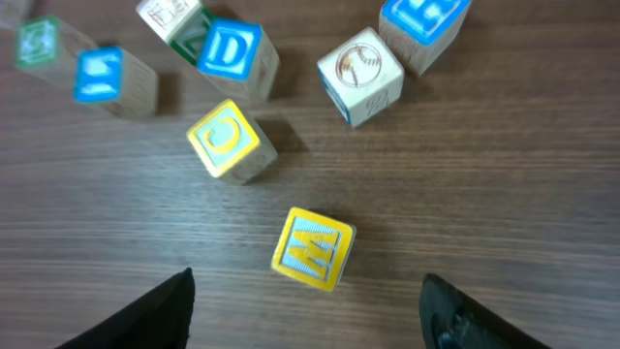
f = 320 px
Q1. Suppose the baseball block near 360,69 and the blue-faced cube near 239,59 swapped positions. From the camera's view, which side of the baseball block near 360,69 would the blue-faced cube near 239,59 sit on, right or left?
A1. Right

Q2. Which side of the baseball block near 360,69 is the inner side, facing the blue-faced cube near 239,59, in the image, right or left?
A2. Left

